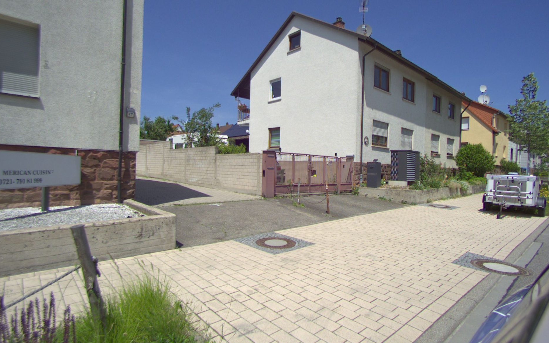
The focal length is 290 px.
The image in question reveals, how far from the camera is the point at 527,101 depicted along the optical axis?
12.2 metres

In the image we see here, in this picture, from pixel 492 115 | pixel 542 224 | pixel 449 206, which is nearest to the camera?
pixel 542 224

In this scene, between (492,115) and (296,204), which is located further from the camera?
(492,115)

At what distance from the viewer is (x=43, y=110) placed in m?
5.89

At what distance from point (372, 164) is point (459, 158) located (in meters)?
13.4

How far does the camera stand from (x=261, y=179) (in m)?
10.6

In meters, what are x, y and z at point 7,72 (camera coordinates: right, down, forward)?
(-5.34, -1.90, 5.67)

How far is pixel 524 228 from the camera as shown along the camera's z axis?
759cm

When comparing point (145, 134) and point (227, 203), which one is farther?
point (145, 134)

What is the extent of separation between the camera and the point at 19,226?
165 inches

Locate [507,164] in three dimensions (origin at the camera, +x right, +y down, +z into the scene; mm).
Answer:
(24444, -720, 31008)

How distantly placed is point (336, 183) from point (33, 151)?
1058 cm

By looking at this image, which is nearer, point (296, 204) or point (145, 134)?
point (296, 204)

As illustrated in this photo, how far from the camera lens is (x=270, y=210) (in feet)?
27.8

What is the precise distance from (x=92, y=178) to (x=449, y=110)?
2402 cm

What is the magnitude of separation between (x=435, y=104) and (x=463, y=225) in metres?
16.7

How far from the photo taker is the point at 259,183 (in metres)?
10.6

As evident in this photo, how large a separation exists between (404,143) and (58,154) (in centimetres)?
1697

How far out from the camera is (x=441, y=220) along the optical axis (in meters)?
8.33

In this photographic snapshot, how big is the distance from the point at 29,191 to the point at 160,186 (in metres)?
7.43

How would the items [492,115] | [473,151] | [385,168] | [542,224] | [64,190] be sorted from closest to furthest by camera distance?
1. [64,190]
2. [542,224]
3. [385,168]
4. [473,151]
5. [492,115]

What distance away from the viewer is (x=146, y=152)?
19.8 meters

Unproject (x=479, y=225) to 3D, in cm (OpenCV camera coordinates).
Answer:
(541, 137, 781)
